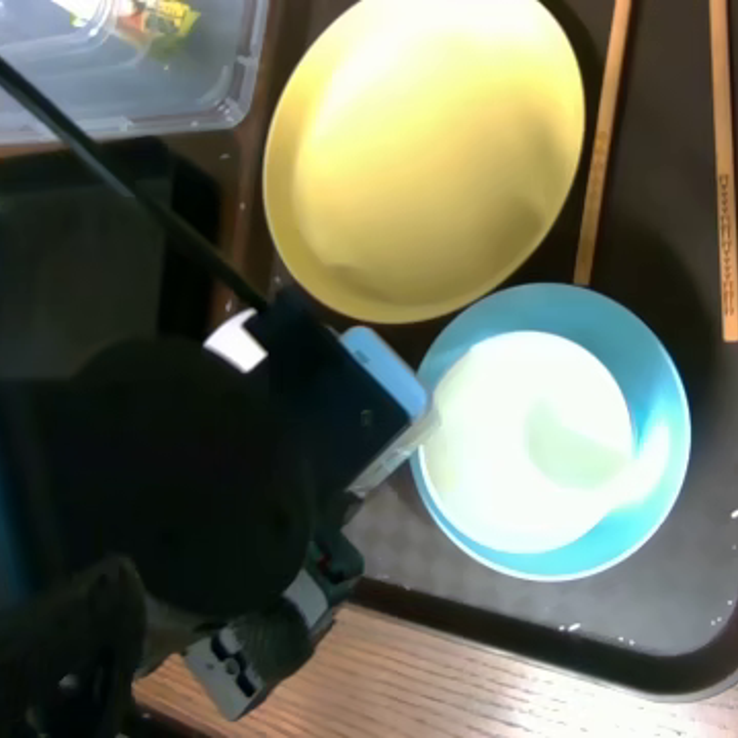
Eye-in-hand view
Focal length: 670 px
Question: Is the closest approach of the TCP's axis to the pale-yellow plate @ [425, 136] within 30 millimeters? True or false?
Answer: false

Question: How far in front of the end effector tip, along its axis, is the pale-yellow plate @ [425, 136]? In mm, please. A rough figure will do.
Answer: Approximately 303 millimeters.

